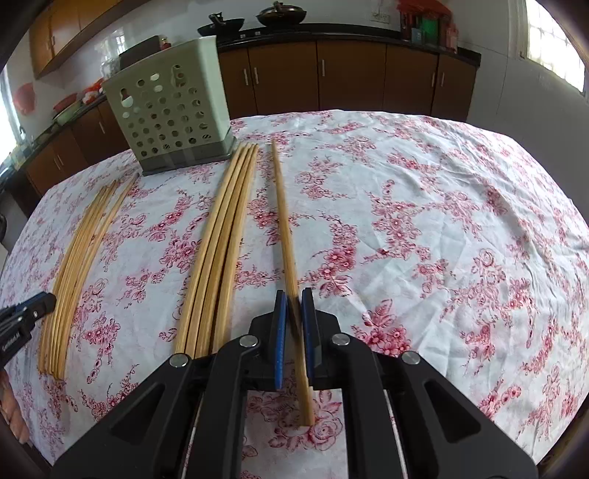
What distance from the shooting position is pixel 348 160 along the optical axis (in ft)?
0.726

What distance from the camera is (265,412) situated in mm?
91

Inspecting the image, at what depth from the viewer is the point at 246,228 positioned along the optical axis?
169 mm

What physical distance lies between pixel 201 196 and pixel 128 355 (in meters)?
0.152

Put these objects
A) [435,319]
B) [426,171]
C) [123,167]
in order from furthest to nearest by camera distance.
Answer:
[123,167]
[426,171]
[435,319]

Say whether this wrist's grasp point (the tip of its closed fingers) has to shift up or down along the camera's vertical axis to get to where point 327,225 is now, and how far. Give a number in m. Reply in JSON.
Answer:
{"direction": "up", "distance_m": 0.047}

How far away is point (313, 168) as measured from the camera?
0.214 metres

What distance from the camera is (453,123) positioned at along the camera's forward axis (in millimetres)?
305

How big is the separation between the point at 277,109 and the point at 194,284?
1.341 metres

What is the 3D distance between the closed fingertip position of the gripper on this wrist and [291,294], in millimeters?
6

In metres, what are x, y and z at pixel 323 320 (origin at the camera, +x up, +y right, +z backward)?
(-0.033, 0.012, -0.089)

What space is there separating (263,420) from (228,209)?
0.495 ft

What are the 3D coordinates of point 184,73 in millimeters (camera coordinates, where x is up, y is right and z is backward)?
(156, -102, -152)

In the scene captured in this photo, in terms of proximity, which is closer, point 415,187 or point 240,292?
point 240,292

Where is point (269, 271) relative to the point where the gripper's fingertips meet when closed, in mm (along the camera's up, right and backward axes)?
(16, -17, -15)

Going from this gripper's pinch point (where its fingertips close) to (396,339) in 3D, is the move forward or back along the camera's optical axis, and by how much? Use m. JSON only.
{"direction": "back", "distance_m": 0.021}

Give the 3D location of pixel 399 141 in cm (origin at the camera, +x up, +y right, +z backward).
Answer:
(12.4, 13.4, -24.9)

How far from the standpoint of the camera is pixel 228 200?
0.602ft

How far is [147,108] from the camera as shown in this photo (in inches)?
6.83

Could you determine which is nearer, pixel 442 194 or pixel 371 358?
pixel 371 358

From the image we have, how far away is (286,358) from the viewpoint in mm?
107

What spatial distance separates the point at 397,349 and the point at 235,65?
1.389 meters

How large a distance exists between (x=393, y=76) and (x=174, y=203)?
1442mm

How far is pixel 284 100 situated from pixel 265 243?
1.294 metres

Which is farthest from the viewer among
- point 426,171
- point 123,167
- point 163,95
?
point 123,167

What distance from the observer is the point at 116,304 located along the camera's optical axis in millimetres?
131
